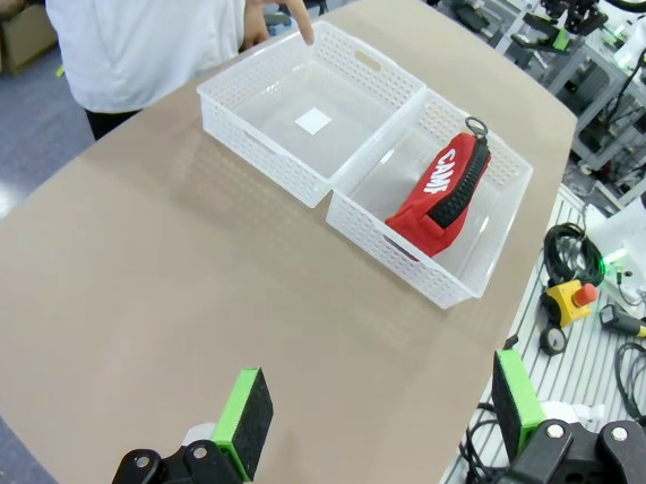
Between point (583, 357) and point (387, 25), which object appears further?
point (387, 25)

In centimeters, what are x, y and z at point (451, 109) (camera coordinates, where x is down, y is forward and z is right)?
(-21.1, 60.5, 20.2)

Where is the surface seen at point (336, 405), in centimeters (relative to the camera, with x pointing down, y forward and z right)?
(17.4, 41.4, 1.3)

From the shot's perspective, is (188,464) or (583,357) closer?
(188,464)

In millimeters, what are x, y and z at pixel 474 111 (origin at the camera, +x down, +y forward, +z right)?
(-259, 744, 295)

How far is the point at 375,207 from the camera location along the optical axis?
55.3cm

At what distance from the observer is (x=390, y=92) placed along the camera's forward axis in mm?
646

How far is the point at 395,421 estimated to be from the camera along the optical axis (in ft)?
1.380

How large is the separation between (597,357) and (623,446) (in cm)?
83.2

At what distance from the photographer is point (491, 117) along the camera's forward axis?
753 mm

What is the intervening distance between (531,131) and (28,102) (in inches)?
81.02

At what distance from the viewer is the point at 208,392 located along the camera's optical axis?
15.19 inches

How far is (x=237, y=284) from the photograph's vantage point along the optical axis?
0.451 m

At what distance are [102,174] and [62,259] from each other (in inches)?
4.88

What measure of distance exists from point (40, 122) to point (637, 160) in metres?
3.408

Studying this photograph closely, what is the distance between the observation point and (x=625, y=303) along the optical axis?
30.52 inches

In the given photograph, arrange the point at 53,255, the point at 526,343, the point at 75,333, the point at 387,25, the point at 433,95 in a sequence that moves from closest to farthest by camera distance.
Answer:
the point at 75,333 → the point at 53,255 → the point at 433,95 → the point at 526,343 → the point at 387,25

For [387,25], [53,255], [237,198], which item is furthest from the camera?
[387,25]

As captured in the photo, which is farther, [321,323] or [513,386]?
[321,323]

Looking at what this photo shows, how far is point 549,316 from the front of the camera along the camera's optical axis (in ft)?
2.363

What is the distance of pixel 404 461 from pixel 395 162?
0.417 meters

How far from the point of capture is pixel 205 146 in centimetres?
53.0

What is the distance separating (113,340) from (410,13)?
94.2 centimetres
